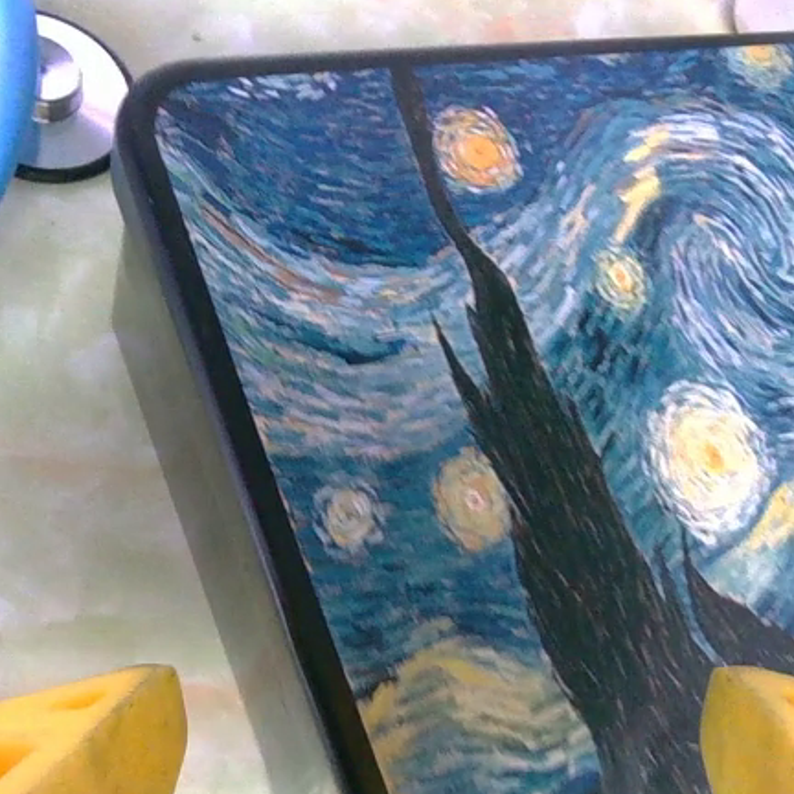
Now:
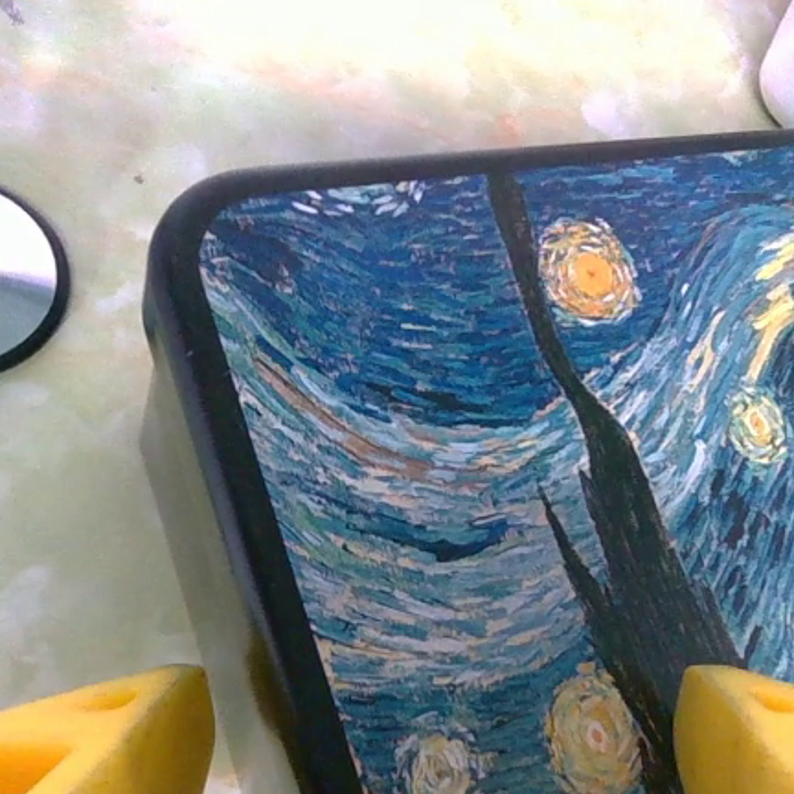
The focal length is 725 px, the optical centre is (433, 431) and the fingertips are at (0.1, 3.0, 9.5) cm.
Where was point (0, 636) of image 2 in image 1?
[83, 384]
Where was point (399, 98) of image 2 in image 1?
out of view
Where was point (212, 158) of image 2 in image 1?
[258, 29]
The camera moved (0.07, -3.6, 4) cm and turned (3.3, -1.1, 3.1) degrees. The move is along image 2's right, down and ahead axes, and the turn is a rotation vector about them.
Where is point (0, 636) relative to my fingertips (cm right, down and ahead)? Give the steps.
In image 1: (83, 384)
Lens distortion: small
With the camera's turn undone = (83, 384) rotated by (-3.3, 1.1, -3.1) degrees = (100, 444)
Disparity in y = 444 − 636 = -192 px
Pixels from centre = 444 − 431 = 13 px
Depth = (focal length × move down − pixels from centre × move ahead) ÷ disparity = (725 × (-3.6) − 13 × 4) ÷ (-192) = (-2610 − 52) ÷ (-192) = -2662 ÷ (-192) = 13.9 cm
Right of the camera = (x − centre x) × depth ÷ focal length = (0 − 433) × 13.9 ÷ 725 = -8.3 cm
Down from the camera = (y − centre y) × depth ÷ focal length = (636 − 431) × 13.9 ÷ 725 = 3.9 cm
Offset = (right, down, depth) − fingertips = (-8.3, 3.9, 13.9) − (0.1, 3.0, 9.5) = (-8.4, 0.9, 4.4) cm
Would the fingertips close on that exact spot? no
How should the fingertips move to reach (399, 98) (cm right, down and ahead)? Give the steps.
In image 1: out of view, so can't triangulate
Depth by eye ≈ 20.6 cm
Right of the camera = (x − centre x) × depth ÷ focal length = (399 − 433) × 20.6 ÷ 725 = -1.0 cm
Down from the camera = (y − centre y) × depth ÷ focal length = (98 − 431) × 20.6 ÷ 725 = -9.5 cm
Offset = (right, down, depth) − fingertips = (-1.0, -9.5, 20.6) − (0.1, 3.0, 9.5) = (-1.1, -12.5, 11.1) cm
Would the fingertips close on that exact spot? no
